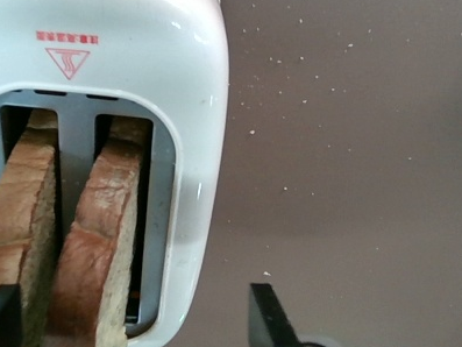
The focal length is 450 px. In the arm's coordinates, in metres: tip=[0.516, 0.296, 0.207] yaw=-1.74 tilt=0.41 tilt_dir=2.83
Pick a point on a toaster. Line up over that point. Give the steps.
Toaster: pixel (92, 23)
Where the gripper would land: (147, 208)
Error right in the picture ≈ -0.017 m
Error up in the picture ≈ 0.087 m
Picture right, in the arm's axes = (cos(yaw), sin(yaw)) = (cos(-1.74), sin(-1.74)) = (-0.168, -0.986)
Picture up, in the arm's axes = (-sin(yaw), cos(yaw)) = (0.986, -0.168)
Move = error right × picture right + error up × picture up = -0.017 × (-0.168, -0.986) + 0.087 × (0.986, -0.168) = (0.089, 0.002) m
Goal = tip + move = (0.516, 0.296) + (0.089, 0.002) = (0.605, 0.298) m
Distance to move = √(0.089² + 0.002²) = 0.089 m
Already lined up (within 0.02 m)? 0.089 ≥ 0.02, so no
